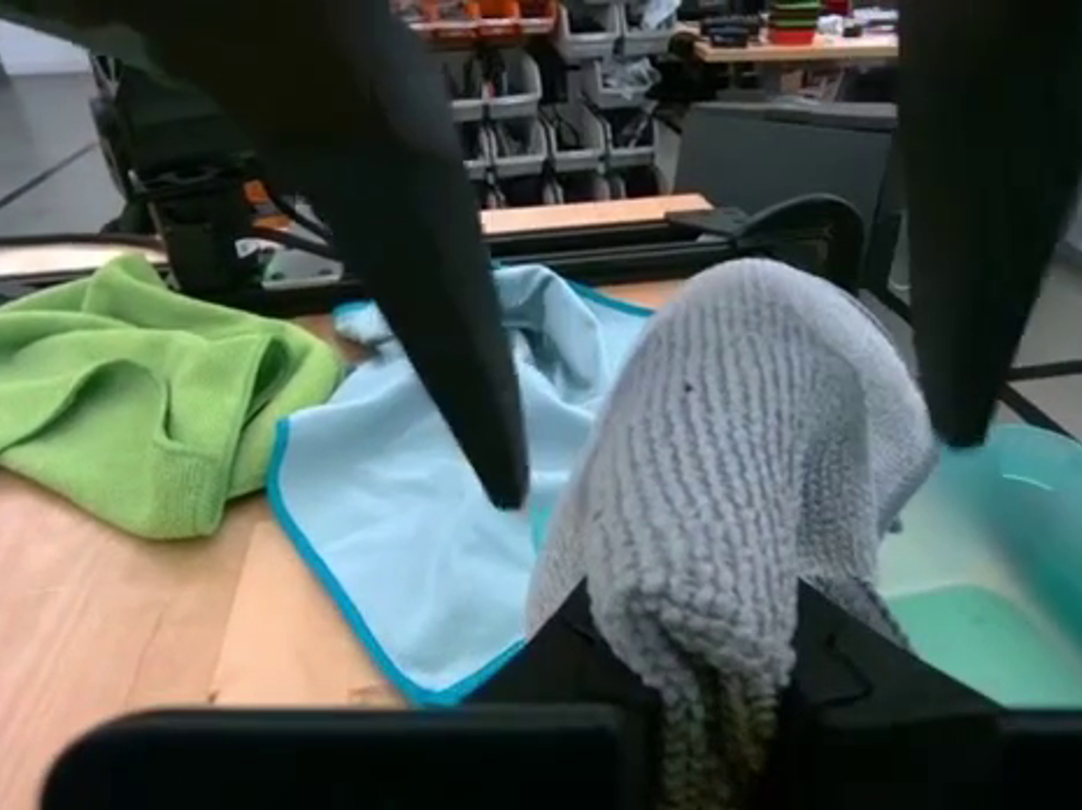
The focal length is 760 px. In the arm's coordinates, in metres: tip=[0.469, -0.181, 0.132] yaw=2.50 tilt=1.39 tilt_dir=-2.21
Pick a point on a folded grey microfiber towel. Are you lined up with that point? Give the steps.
Folded grey microfiber towel: pixel (745, 455)
Spot straight below the gripper: (670, 548)
Error right in the image ≈ 0.007 m
Error up in the image ≈ -0.011 m (as if seen from straight overhead; perspective puts the point's pixel above the landing spot)
Image right, in the arm's axes = (cos(yaw), sin(yaw)) = (cos(2.50), sin(2.50)) = (-0.801, 0.598)
Image up, in the arm's axes = (-sin(yaw), cos(yaw)) = (-0.598, -0.801)
Move = error right × image right + error up × image up = 0.007 × (-0.801, 0.598) + (-0.011) × (-0.598, -0.801) = (0.001, 0.013) m
Target = tip + move = (0.469, -0.181) + (0.001, 0.013) = (0.470, -0.168) m
Distance to move = √(0.001² + 0.013²) = 0.013 m
Lined up (within 0.02 m)? 0.013 < 0.02, so yes
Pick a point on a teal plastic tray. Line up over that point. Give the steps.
Teal plastic tray: pixel (1059, 580)
Spot straight below the gripper: (670, 548)
Error right in the image ≈ 0.149 m
Error up in the image ≈ 0.114 m (as if seen from straight overhead; perspective puts the point's pixel below the landing spot)
Image right, in the arm's axes = (cos(yaw), sin(yaw)) = (cos(2.50), sin(2.50)) = (-0.801, 0.598)
Image up, in the arm's axes = (-sin(yaw), cos(yaw)) = (-0.598, -0.801)
Move = error right × image right + error up × image up = 0.149 × (-0.801, 0.598) + 0.114 × (-0.598, -0.801) = (-0.188, -0.002) m
Target = tip + move = (0.469, -0.181) + (-0.188, -0.002) = (0.281, -0.183) m
Distance to move = √((-0.188)² + (-0.002)²) = 0.188 m
Lined up to begin with (within 0.02 m)? 0.188 ≥ 0.02, so no
